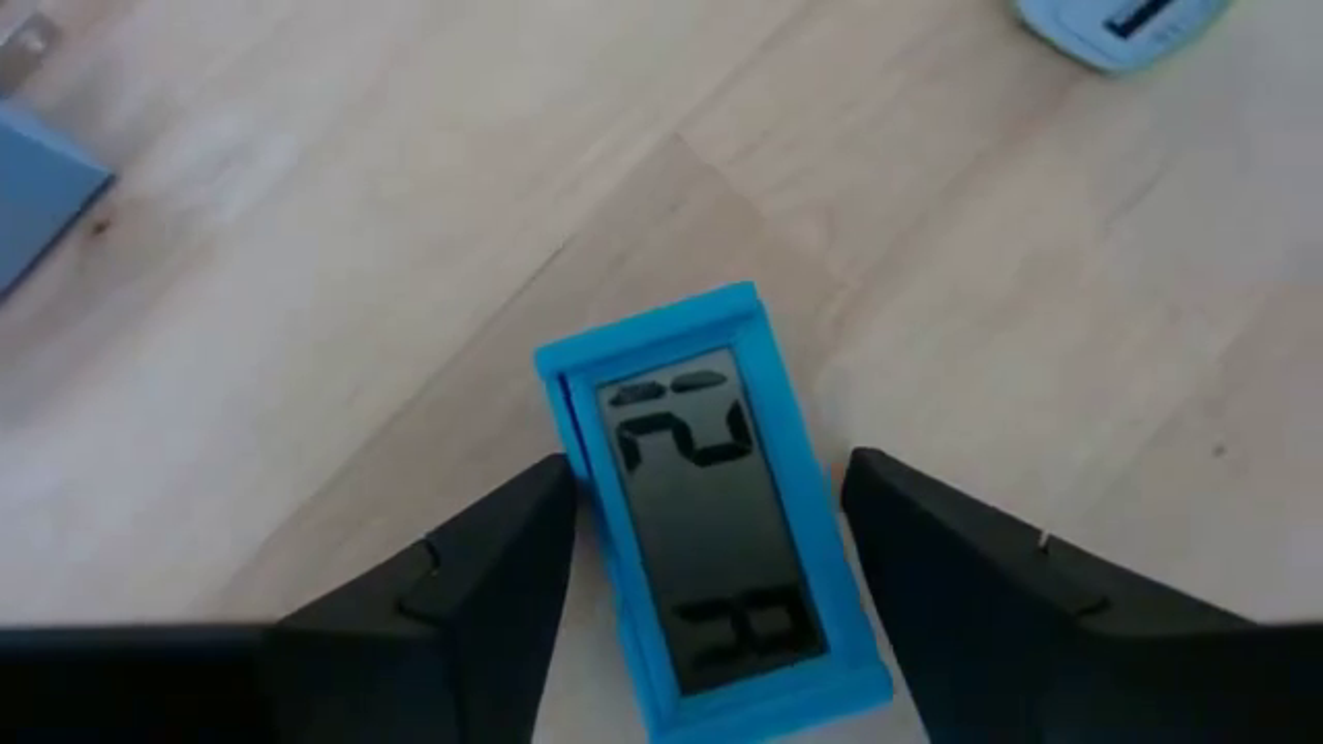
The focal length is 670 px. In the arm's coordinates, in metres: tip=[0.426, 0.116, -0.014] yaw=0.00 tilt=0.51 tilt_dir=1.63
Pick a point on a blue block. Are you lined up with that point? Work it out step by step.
Blue block: pixel (52, 178)
Spot straight below the gripper: (723, 482)
Gap right in the picture ≈ -0.110 m
Gap up in the picture ≈ 0.050 m
Picture right, in the arm's axes = (cos(yaw), sin(yaw)) = (cos(0.00), sin(0.00)) = (1.000, 0.000)
Picture up, in the arm's axes = (-sin(yaw), cos(yaw)) = (0.000, 1.000)
Move = gap right × picture right + gap up × picture up = -0.110 × (1.000, 0.000) + 0.050 × (0.000, 1.000) = (-0.110, 0.050) m
Target = tip + move = (0.426, 0.116) + (-0.110, 0.050) = (0.316, 0.166) m
Distance to move = √((-0.110)² + 0.050²) = 0.121 m
Lined up (within 0.02 m)? 0.121 ≥ 0.02, so no
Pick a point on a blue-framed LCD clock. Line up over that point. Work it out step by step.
Blue-framed LCD clock: pixel (747, 633)
Spot straight below the gripper: (723, 482)
Gap right in the picture ≈ 0.002 m
Gap up in the picture ≈ -0.020 m
Picture right, in the arm's axes = (cos(yaw), sin(yaw)) = (cos(0.00), sin(0.00)) = (1.000, 0.000)
Picture up, in the arm's axes = (-sin(yaw), cos(yaw)) = (0.000, 1.000)
Move = gap right × picture right + gap up × picture up = 0.002 × (1.000, 0.000) + (-0.020) × (0.000, 1.000) = (0.002, -0.020) m
Target = tip + move = (0.426, 0.116) + (0.002, -0.020) = (0.428, 0.096) m
Distance to move = √(0.002² + (-0.020)²) = 0.02010 m
Lined up before moving (within 0.02 m)? 0.02010 ≥ 0.02, so no
